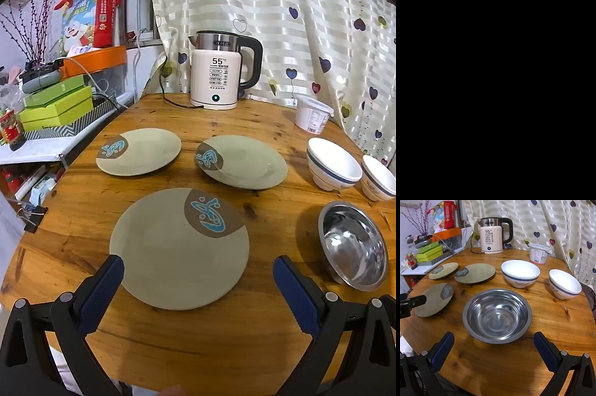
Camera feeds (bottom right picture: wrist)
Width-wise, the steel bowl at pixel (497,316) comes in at 0.128 m.
